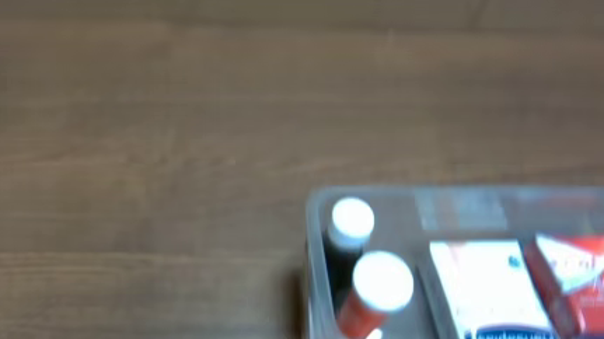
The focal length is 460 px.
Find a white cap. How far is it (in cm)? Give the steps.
Position in the image: (383, 276)
Edge pixels: (353, 281), (412, 281)
Apparent span = 412 - 353 = 59 px
Real span: about 3.4 cm
Distance from the camera = focal length * real span / apparent span = 460 * 3.4 / 59 = 26.5 cm
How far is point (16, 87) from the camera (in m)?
0.539
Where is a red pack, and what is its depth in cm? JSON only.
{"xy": [601, 306], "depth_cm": 33.9}
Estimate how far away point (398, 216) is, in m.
0.376
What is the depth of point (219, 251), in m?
0.428
